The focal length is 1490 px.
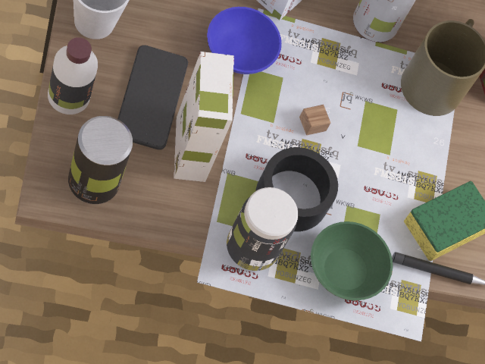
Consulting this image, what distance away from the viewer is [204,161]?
1.87 meters

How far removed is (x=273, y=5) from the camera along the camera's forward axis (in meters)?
2.04

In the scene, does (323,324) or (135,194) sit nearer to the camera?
(135,194)

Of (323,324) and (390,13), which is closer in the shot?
(390,13)

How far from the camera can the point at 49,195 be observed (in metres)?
1.87

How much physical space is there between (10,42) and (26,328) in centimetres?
58.4

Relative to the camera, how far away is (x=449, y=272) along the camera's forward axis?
192.5cm

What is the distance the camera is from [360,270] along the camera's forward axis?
1910 mm

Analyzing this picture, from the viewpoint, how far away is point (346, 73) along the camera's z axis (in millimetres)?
2039

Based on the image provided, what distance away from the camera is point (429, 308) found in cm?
281.6

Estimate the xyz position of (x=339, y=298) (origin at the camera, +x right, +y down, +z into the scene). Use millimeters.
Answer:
(123, 148, 1891)

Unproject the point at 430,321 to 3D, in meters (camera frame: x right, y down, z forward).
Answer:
(0.353, 0.263, 2.804)

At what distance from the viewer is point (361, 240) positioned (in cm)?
191.6

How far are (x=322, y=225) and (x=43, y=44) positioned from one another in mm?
1120

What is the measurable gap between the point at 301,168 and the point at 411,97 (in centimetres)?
19.8

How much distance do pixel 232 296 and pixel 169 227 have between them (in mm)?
874

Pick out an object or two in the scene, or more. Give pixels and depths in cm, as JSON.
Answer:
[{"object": "bowl", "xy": [352, 261], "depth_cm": 191.3}, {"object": "marker", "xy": [436, 269], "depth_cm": 192.3}]

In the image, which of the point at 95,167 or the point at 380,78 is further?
the point at 380,78
